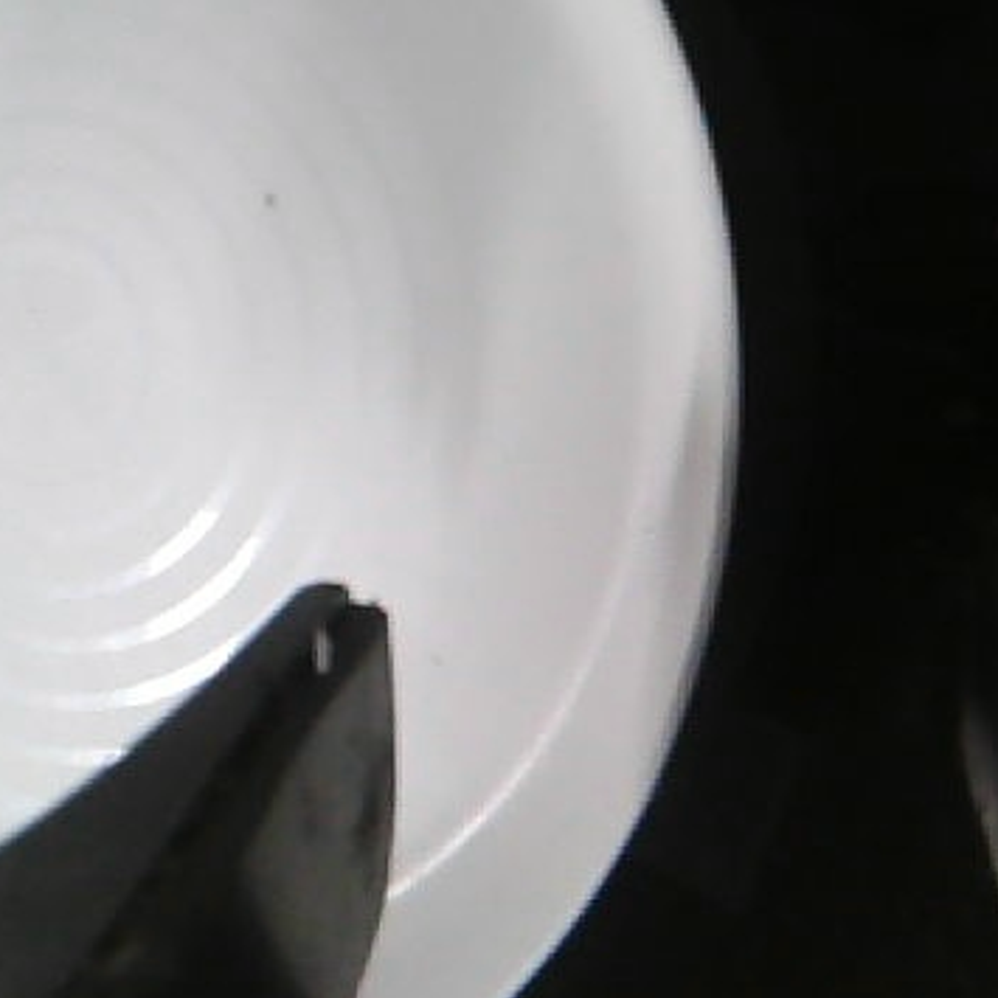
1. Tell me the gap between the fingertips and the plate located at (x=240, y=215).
81 millimeters
